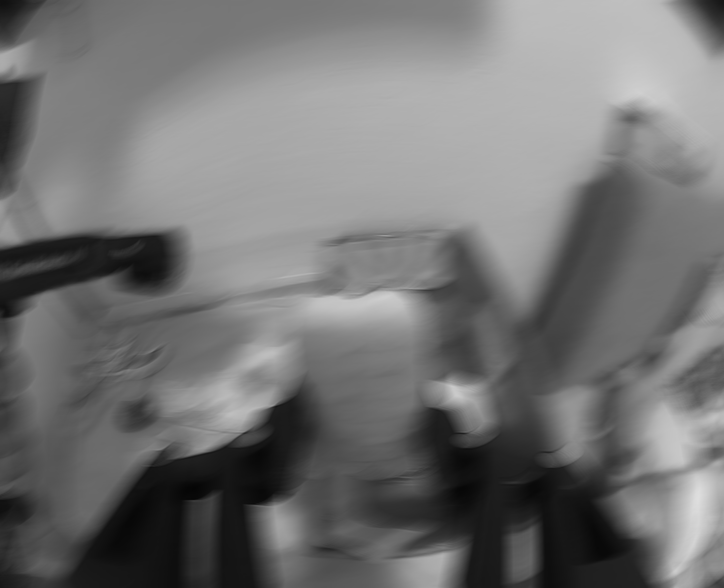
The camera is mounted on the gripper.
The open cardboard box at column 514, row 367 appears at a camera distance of 8.5 inches.
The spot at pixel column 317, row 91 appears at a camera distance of 9.4 inches.
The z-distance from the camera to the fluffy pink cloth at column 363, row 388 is 3.6 inches.
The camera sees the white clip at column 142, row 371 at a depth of 12.7 inches.
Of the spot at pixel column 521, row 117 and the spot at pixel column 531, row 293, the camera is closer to the spot at pixel column 521, row 117.
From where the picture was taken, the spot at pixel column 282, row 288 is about 15.9 inches away.
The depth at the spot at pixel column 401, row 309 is 3.7 inches.
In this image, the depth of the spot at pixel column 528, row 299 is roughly 18.9 inches.
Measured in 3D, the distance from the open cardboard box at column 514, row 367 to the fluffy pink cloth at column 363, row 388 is 7.0 inches.
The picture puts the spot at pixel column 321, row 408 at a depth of 3.8 inches.
